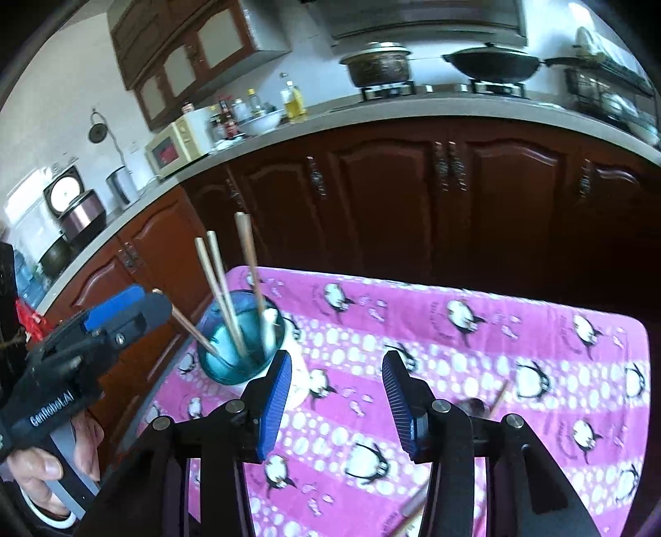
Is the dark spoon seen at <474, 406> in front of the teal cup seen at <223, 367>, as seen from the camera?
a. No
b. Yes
b. Yes
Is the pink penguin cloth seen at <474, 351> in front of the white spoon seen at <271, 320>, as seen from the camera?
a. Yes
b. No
b. No
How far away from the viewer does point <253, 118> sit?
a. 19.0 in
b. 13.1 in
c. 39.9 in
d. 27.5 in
c. 39.9 in
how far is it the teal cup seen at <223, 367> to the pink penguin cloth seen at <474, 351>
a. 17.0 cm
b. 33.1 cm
b. 33.1 cm
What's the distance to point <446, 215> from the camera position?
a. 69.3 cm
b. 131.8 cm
a. 69.3 cm
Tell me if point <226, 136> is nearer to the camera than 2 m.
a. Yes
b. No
a. Yes
